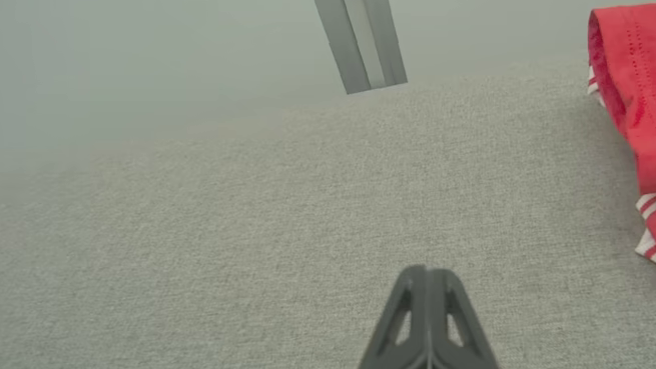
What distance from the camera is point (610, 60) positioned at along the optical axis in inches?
8.92

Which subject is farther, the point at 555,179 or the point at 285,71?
the point at 285,71

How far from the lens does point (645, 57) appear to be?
220 mm

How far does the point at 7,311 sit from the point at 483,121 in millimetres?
307

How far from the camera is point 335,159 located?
0.332 m

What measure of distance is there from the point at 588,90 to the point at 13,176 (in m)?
0.518

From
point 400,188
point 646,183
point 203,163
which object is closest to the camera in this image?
point 646,183

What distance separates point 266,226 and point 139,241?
0.285ft

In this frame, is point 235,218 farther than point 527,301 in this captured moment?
Yes

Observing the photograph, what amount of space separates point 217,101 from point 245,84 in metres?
0.057

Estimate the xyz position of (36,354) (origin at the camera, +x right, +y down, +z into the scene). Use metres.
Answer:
(-0.147, 0.087, 0.266)

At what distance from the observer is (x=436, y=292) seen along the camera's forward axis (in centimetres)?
9.0

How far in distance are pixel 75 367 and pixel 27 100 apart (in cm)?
75.9

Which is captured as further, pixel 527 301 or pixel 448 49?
pixel 448 49

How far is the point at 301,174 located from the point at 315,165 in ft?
0.038

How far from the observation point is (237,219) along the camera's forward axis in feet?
1.001

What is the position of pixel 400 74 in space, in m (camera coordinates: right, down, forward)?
(0.107, -0.160, 0.734)

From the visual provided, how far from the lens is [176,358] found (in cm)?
23.0

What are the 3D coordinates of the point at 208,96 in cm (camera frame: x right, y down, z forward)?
(-17.8, -13.3, 81.7)

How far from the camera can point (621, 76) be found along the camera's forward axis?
21.9cm

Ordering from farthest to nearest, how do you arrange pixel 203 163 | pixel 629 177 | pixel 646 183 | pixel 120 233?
1. pixel 203 163
2. pixel 120 233
3. pixel 629 177
4. pixel 646 183

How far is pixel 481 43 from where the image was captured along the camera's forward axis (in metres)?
0.685

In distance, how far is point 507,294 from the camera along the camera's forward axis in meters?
0.195
